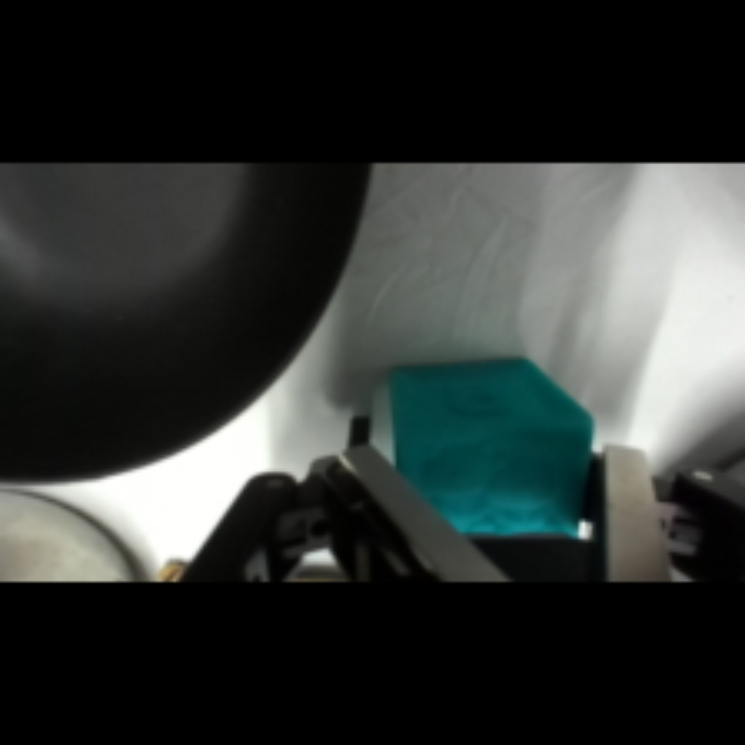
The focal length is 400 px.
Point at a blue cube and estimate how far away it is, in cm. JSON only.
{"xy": [487, 447], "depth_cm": 10.9}
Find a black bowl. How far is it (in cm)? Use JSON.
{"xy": [151, 300], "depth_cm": 14.2}
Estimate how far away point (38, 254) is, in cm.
13.8
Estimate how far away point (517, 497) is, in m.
0.11
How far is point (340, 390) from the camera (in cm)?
15.9
